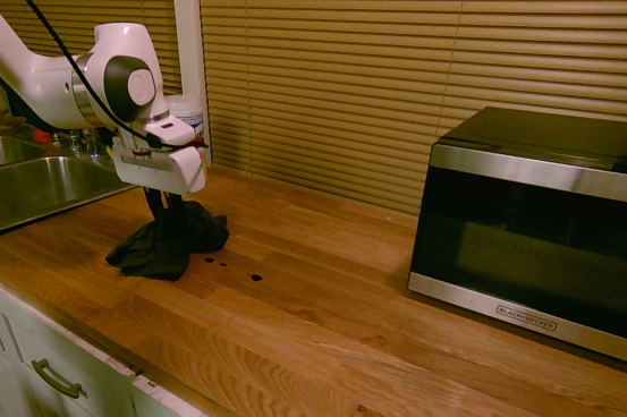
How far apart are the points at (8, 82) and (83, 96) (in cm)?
9.3
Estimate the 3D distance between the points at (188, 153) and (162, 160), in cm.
5.0
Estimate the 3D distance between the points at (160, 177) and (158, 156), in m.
0.05
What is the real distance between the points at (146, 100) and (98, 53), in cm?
7.9
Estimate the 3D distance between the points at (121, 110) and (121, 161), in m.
0.21
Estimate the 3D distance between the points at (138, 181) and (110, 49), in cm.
23.9
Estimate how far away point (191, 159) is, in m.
0.69
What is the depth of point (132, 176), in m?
0.79
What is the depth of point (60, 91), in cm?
57.7
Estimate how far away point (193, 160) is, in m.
0.69
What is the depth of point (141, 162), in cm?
75.2
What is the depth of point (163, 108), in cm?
68.9
